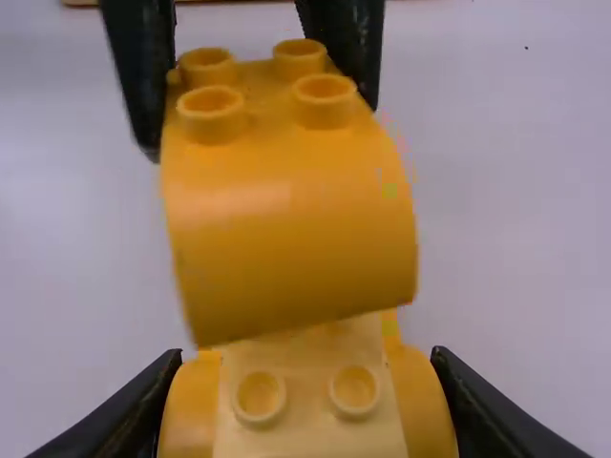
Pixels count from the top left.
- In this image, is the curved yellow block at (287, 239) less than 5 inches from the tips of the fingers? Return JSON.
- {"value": true}
